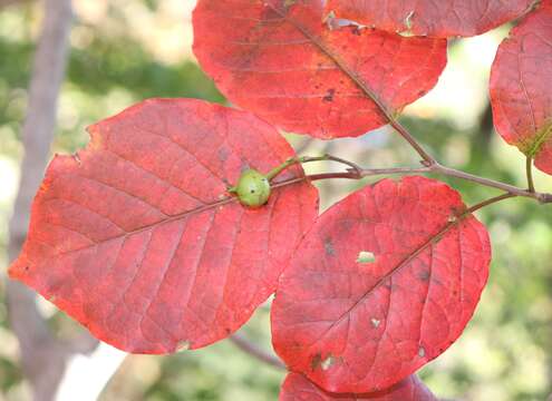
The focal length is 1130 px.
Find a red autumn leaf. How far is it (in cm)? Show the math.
Pixel: (164, 226)
Opposite edges: (32, 286), (300, 168)
Size in the image = √((300 - 32)² + (286 - 168)²) = 293 px
Actual size ≈ 7.9 cm
Depth = focal length × actual size / size in the image = 1130 × 7.9 / 293 = 30.5 cm
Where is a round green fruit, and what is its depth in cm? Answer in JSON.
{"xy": [252, 188], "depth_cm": 29.4}
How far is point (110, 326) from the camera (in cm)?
29.6
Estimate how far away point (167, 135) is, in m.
0.30
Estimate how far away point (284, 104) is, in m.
0.31
